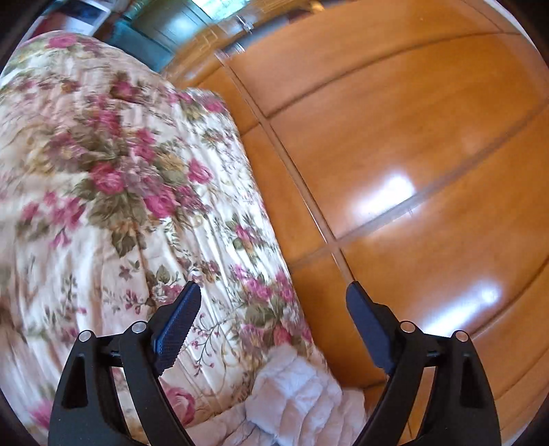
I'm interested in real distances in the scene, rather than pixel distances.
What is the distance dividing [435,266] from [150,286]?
0.52 m

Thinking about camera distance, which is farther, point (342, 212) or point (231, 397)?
point (342, 212)

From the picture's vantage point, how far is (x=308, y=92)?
49.6 cm

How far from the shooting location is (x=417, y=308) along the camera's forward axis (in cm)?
37.7

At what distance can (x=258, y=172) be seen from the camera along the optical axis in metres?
0.54

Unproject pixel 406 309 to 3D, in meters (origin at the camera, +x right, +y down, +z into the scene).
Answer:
(0.302, 0.183, 0.388)

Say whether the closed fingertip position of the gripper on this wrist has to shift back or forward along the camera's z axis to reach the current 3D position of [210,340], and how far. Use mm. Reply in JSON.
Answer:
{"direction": "forward", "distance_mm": 87}

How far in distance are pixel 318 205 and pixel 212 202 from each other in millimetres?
242

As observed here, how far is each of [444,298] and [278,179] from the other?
50.3 centimetres

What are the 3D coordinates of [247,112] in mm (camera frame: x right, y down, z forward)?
(-76, -346, 560)

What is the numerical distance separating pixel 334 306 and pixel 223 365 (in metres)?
0.32

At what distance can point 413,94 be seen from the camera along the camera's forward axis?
0.38 m

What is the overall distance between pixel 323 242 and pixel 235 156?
283mm

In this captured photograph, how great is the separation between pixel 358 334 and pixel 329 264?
18.7 centimetres

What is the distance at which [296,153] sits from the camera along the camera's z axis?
50.3cm

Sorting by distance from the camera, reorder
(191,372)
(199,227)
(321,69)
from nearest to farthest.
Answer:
(191,372) → (199,227) → (321,69)

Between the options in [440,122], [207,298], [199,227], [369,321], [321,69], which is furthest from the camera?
[321,69]

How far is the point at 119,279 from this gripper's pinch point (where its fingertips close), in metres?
0.15

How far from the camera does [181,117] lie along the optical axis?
0.39 m

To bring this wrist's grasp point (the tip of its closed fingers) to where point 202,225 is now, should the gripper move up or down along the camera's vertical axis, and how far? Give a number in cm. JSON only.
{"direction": "up", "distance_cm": 4.0}

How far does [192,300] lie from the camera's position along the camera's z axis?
0.318 feet

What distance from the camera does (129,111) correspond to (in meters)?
0.25

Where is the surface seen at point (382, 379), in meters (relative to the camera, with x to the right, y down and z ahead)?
(0.280, 0.385, 0.388)

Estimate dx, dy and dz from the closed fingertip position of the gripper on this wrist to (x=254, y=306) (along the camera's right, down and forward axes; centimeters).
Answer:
(-2.9, 8.8, 19.1)

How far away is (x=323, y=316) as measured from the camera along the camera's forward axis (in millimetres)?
460

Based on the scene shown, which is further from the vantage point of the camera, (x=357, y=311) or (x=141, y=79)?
(x=141, y=79)

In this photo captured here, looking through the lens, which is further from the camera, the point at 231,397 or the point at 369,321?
the point at 231,397
